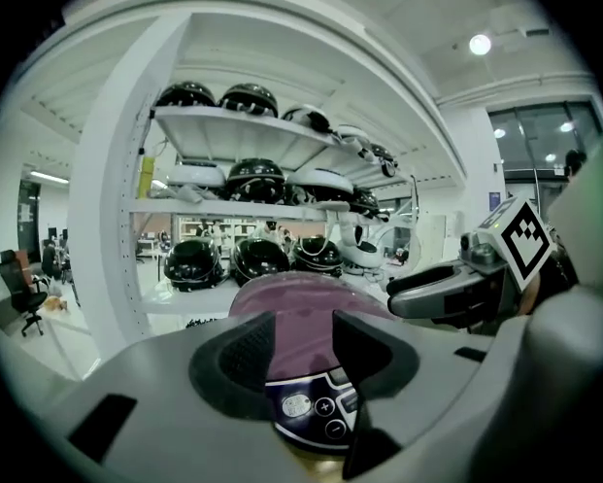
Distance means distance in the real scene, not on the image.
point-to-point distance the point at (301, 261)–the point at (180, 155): 117.4 centimeters
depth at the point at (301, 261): 93.3 centimeters
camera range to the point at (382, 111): 135.6 centimeters
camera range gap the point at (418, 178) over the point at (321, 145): 237.9 centimeters
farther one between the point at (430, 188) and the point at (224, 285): the point at (430, 188)
